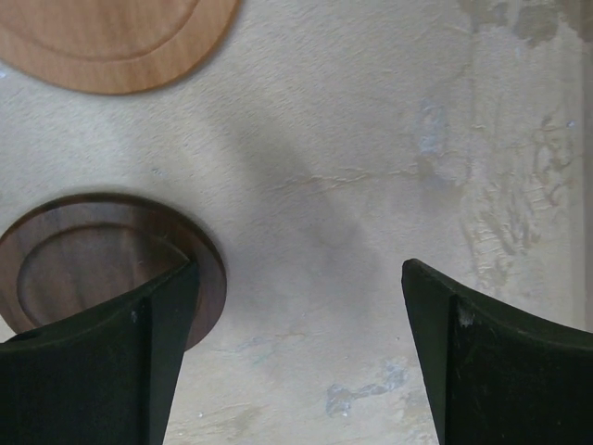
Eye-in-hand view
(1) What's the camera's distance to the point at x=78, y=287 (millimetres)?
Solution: It's about 146 millimetres away.
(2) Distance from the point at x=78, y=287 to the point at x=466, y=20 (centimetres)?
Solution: 18.2 centimetres or so.
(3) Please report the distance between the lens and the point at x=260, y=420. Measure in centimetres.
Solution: 22.7 centimetres.
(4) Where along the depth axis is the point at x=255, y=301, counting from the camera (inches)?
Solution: Roughly 7.0 inches.
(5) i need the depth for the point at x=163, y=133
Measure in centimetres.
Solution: 12.9 centimetres.
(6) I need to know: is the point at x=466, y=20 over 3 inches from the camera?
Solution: yep
